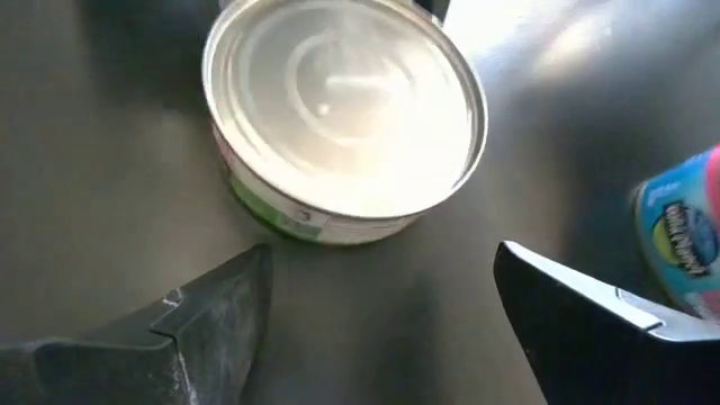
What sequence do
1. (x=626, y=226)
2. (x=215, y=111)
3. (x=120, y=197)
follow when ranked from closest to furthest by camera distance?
(x=215, y=111), (x=120, y=197), (x=626, y=226)

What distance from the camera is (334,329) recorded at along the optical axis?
0.11 metres

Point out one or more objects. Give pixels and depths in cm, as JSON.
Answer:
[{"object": "blue-and-pink tin", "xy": [681, 243], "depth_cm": 14.0}]

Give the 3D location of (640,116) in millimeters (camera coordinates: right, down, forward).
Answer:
(155, -48, 201)

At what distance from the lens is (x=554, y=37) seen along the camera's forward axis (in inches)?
8.09

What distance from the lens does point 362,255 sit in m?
0.12

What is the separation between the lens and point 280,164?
0.09 metres

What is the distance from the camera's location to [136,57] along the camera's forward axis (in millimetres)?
126

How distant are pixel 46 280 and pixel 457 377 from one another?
4.69 inches

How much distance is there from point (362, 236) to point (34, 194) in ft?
0.30

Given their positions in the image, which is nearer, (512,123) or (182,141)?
(182,141)

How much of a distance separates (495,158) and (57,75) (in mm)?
161

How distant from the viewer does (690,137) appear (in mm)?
207

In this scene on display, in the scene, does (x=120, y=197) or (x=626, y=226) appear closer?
(x=120, y=197)

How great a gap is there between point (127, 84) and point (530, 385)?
6.61 inches

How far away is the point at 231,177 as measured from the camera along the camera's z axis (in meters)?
0.11

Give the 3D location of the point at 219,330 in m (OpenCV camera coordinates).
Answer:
(-0.027, 0.025, 0.071)

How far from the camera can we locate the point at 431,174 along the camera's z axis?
9.5 centimetres
